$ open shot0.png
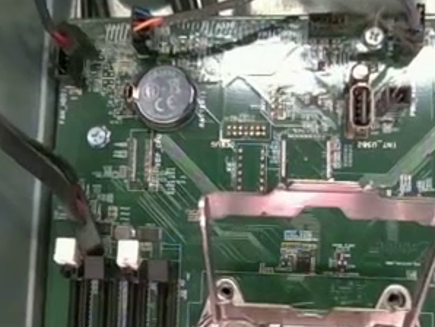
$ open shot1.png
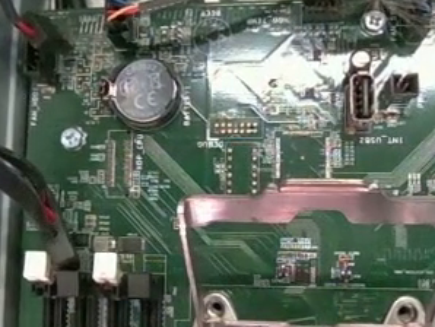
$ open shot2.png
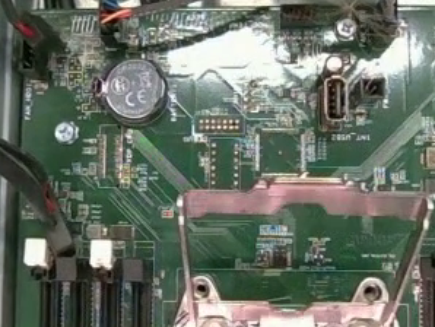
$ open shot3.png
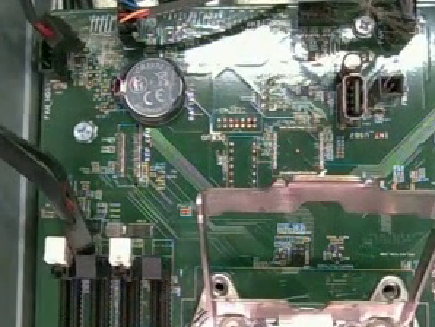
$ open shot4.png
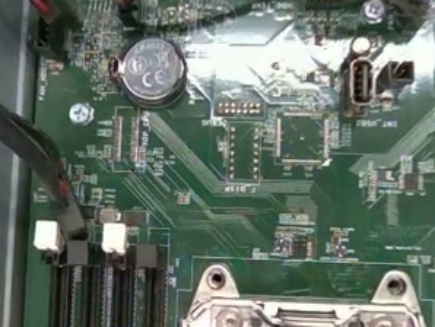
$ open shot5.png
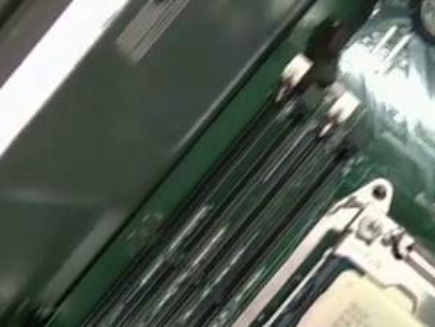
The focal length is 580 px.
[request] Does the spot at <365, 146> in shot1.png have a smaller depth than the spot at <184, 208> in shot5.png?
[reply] yes
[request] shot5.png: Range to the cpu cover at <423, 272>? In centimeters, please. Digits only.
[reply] 18.9
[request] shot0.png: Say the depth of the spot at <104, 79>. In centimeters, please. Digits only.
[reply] 19.6
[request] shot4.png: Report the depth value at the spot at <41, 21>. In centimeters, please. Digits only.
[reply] 18.3
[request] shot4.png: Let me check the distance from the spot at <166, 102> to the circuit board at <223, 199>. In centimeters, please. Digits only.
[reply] 3.5
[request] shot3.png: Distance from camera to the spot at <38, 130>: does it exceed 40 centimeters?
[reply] no
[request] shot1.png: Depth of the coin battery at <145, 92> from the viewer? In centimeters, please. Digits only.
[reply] 17.3
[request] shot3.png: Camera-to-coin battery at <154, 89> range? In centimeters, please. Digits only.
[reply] 19.1
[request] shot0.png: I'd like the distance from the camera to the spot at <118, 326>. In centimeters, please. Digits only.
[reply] 18.9
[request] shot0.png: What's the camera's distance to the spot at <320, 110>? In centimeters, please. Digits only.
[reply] 19.4
